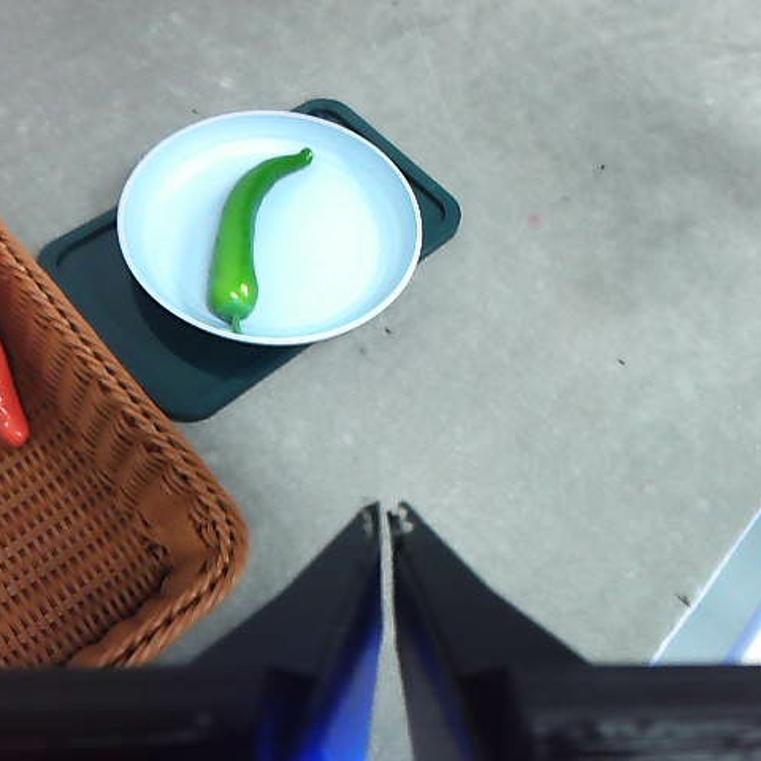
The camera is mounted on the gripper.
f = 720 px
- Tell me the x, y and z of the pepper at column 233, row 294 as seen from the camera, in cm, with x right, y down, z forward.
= (-9.6, -5.5, 45.1)
